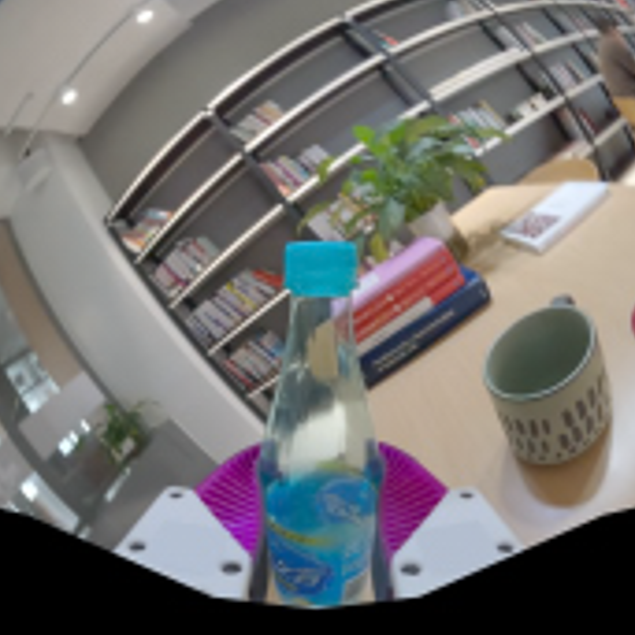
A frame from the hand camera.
- the point at (243, 402) depth: 2.2 metres
- measured depth of the point at (224, 269): 2.2 metres
- closer to viewer the point at (480, 402) vs the point at (469, 161): The point at (480, 402)
- distance from camera to the point at (529, 373): 0.2 metres
